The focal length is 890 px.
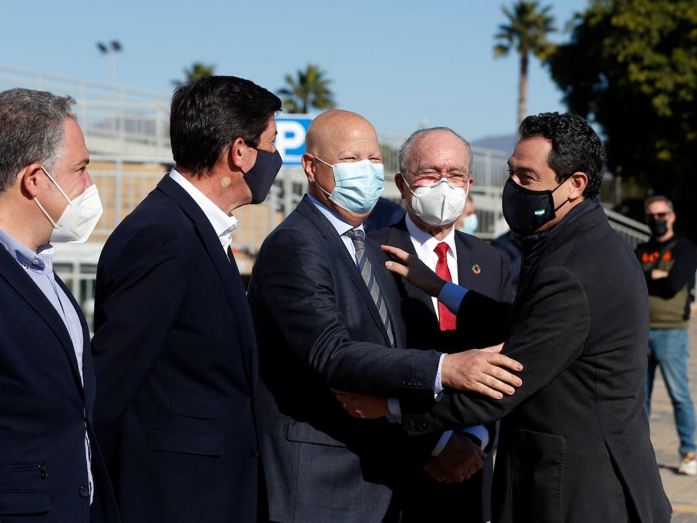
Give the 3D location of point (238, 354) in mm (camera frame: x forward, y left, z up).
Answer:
(2884, 355, -302)

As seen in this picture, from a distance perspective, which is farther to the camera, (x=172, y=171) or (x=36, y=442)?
(x=172, y=171)

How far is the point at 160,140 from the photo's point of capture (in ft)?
68.6

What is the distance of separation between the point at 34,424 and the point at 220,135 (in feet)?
3.94

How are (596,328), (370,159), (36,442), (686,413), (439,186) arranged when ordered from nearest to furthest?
(36,442)
(596,328)
(370,159)
(439,186)
(686,413)

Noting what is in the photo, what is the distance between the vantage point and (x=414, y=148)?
4.49 m

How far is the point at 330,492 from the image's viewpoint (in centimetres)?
310

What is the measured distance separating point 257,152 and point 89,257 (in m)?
10.3

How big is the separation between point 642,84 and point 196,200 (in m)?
27.9

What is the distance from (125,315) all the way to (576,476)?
152 cm

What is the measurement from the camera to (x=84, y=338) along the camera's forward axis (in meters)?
2.67

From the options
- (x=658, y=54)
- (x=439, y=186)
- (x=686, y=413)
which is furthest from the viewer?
(x=658, y=54)

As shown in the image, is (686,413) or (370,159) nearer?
(370,159)

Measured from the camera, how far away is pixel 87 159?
260 centimetres

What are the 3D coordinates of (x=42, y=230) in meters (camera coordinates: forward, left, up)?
(2.47, 0.85, 0.09)

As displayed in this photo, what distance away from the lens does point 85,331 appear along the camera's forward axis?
2.74 meters

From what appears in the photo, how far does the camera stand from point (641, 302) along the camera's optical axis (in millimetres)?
2957

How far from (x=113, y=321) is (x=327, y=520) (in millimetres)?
1027

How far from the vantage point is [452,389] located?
3018 mm

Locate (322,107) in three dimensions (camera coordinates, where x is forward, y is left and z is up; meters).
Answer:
(64.37, 1.87, 11.15)

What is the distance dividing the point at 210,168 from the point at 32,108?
74 centimetres

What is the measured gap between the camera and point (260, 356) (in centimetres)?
323
